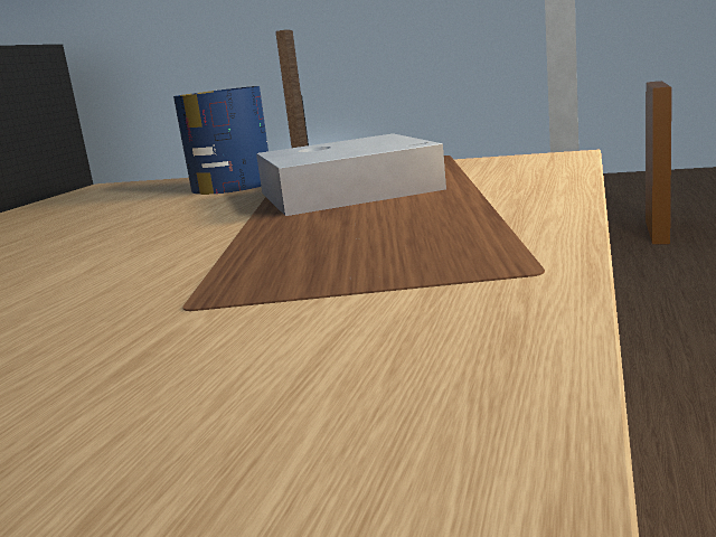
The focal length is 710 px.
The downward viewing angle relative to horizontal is 16°.
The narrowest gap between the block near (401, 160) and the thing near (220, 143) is 0.054 m.
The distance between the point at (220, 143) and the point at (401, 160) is 0.270 m.
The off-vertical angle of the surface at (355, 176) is 0°.
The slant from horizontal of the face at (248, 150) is 89°.
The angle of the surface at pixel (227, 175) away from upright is 1°.
